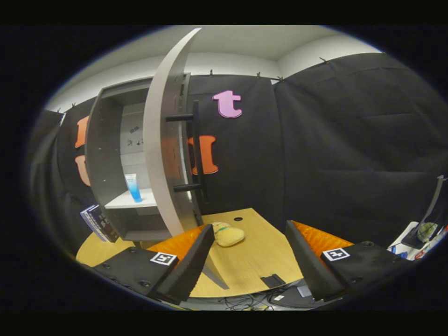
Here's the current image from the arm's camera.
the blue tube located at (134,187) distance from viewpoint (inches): 20.6
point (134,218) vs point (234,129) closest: point (134,218)
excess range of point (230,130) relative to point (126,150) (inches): 17.2
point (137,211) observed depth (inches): 32.7
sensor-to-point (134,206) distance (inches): 20.5
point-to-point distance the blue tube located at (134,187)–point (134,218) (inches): 15.9
